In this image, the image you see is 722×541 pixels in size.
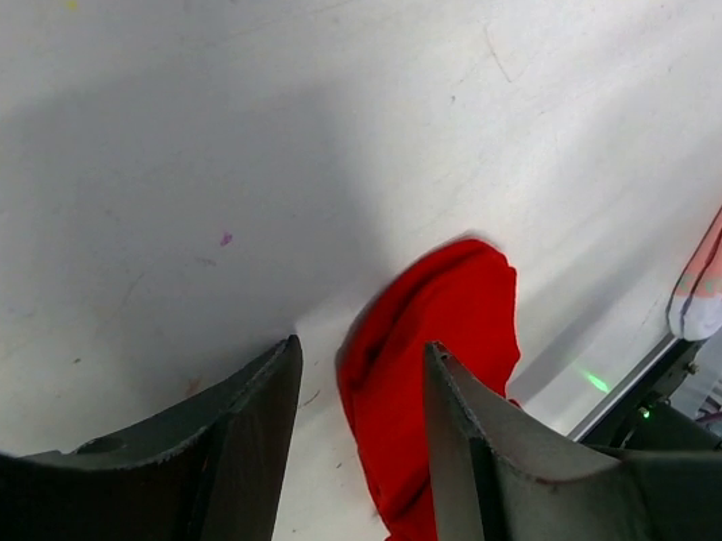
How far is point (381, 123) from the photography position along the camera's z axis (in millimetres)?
136

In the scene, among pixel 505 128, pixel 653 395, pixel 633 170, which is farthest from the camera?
pixel 653 395

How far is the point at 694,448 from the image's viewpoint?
1.230 ft

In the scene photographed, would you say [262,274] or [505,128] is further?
[505,128]

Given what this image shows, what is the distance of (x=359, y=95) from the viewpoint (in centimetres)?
12.8

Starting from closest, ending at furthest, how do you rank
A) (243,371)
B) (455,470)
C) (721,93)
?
(455,470), (243,371), (721,93)

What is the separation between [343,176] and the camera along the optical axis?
0.447 feet

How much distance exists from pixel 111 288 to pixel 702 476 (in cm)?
10.9

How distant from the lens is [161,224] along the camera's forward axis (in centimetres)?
11.2

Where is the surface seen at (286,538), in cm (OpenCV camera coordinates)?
(-2.8, 10.3, 19.8)

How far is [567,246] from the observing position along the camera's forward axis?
231 millimetres

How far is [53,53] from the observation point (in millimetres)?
88

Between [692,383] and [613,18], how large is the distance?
1.699 feet

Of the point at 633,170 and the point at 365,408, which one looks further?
the point at 633,170

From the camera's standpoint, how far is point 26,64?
87mm

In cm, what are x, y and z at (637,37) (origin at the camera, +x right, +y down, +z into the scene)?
(10.1, -8.5, 19.0)

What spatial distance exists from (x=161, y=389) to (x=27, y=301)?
0.04m

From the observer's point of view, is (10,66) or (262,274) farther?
(262,274)

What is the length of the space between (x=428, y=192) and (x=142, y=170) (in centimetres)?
8.3

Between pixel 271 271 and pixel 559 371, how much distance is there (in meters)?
0.22

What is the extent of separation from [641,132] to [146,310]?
0.21 m

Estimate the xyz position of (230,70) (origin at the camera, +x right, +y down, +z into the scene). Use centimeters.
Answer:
(-2.6, -4.0, 10.7)

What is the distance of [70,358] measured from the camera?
0.11 meters
